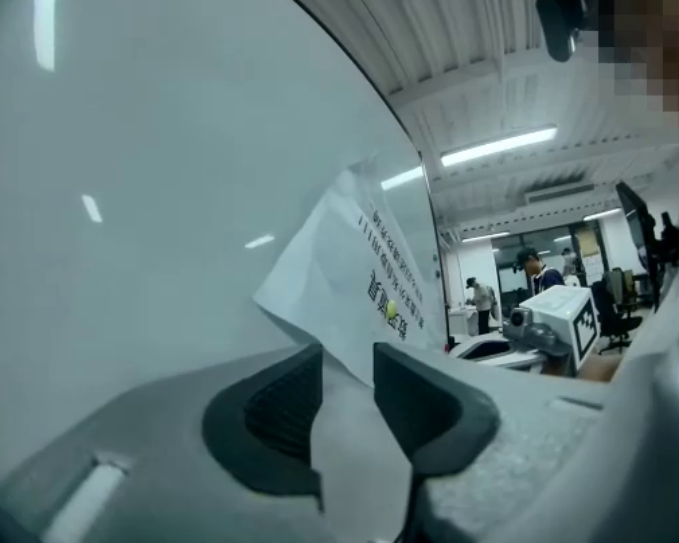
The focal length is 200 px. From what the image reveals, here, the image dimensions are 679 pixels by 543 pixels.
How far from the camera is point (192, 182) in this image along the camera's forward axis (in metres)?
0.08

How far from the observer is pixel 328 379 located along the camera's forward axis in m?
0.14

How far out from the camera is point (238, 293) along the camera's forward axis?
0.321 feet

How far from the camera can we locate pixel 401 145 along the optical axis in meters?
0.36

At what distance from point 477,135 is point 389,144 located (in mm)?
2098

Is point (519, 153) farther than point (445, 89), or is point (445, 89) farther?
point (519, 153)

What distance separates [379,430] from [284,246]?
8.24 inches

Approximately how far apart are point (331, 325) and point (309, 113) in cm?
18.1

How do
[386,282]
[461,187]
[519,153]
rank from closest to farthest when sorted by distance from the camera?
[386,282] < [519,153] < [461,187]

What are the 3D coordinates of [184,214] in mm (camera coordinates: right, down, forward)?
(-71, -24, 79)

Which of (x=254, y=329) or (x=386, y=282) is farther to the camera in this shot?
(x=386, y=282)

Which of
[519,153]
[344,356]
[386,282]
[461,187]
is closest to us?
[344,356]

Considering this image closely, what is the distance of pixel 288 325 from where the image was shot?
120mm

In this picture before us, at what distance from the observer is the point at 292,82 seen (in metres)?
0.13

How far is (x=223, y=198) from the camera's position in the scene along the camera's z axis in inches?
3.69

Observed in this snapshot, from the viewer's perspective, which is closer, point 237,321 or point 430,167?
point 237,321

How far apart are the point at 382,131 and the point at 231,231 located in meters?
0.31

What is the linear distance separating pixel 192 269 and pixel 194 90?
100mm

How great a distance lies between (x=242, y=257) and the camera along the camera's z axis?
10.1 cm

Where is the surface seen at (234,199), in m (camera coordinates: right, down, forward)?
(-0.057, -0.038, 0.099)

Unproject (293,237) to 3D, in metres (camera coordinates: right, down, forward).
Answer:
(-0.030, -0.022, 0.130)

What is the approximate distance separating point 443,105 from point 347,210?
1882 mm

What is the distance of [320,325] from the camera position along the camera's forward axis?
0.14 meters
